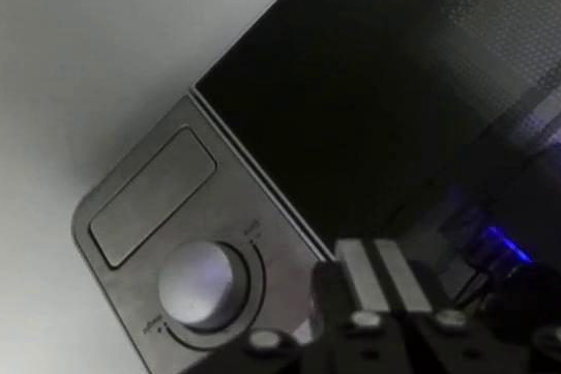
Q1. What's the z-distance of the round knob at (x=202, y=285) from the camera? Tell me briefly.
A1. The round knob at (x=202, y=285) lies at roughly 243 millimeters from the camera.

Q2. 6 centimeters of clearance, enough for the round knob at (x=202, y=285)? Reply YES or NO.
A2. YES

